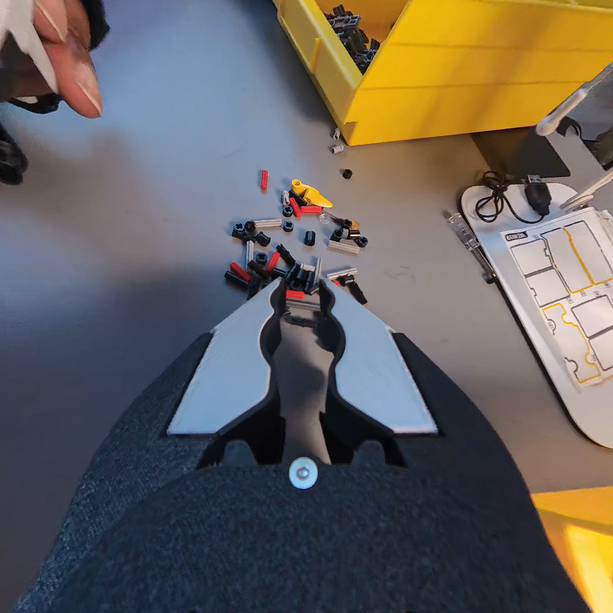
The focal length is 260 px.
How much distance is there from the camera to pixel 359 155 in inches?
9.14

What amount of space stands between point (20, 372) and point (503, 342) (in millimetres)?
294

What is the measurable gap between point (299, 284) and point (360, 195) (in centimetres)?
10.3

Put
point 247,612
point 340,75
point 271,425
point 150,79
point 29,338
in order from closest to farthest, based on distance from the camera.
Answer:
point 247,612, point 271,425, point 29,338, point 340,75, point 150,79

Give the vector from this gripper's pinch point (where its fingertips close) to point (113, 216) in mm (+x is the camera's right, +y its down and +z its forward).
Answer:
(-123, -43, 11)

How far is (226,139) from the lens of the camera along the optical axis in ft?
0.675

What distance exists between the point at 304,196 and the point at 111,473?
0.635 feet

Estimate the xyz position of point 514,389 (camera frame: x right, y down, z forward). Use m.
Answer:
(0.145, 0.058, 0.179)

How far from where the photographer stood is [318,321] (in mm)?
165

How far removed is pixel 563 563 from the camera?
4.00 inches

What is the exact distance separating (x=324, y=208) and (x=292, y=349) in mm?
110

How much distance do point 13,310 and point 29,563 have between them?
11.4 cm

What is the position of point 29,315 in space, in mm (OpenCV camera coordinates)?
(-145, 5, 135)

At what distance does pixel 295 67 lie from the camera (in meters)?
0.257

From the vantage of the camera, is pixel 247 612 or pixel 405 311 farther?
pixel 405 311

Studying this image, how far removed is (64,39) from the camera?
87mm

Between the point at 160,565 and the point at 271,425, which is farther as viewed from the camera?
the point at 271,425

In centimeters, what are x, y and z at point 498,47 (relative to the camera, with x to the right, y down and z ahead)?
(13.8, -18.7, 18.6)

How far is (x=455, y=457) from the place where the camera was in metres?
0.058

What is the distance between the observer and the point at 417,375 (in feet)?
0.256

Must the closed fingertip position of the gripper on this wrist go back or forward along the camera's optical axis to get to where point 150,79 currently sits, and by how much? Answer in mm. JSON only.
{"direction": "forward", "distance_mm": 58}

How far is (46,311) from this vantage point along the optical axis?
0.137 metres

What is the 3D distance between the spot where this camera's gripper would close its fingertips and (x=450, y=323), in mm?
115

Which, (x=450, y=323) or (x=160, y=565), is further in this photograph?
(x=450, y=323)

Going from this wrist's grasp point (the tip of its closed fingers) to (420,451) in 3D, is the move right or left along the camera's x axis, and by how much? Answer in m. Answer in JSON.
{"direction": "right", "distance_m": 0.026}

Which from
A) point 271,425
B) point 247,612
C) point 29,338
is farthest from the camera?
point 29,338

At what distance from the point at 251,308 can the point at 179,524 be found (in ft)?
0.239
